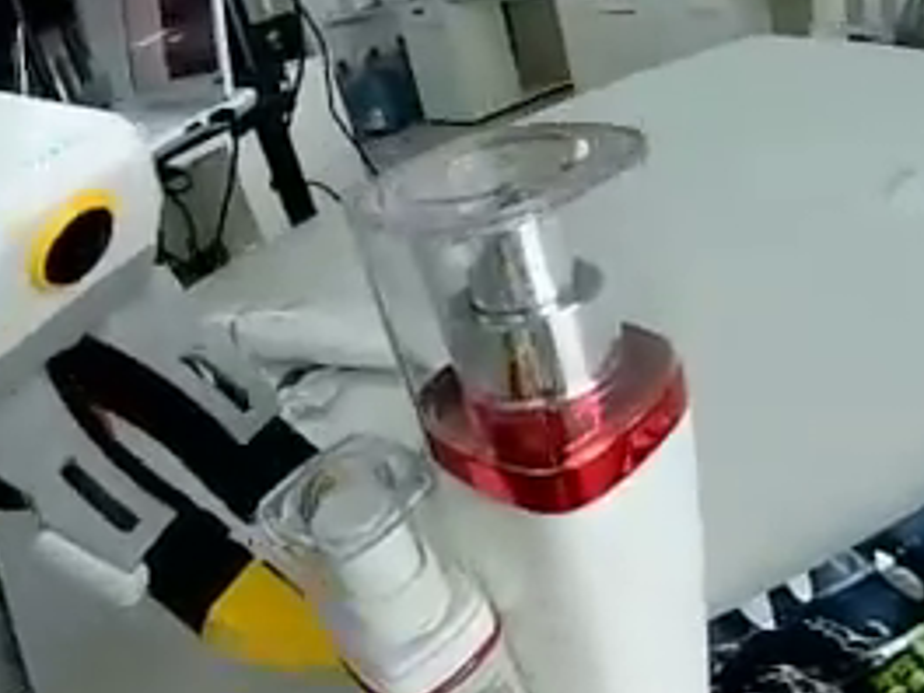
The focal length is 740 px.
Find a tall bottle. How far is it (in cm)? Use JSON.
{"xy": [554, 407], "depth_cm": 10.8}
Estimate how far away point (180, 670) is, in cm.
25.5
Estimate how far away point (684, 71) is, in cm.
81.6
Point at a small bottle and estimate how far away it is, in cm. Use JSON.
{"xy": [407, 617], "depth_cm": 12.3}
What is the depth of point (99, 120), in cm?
13.8
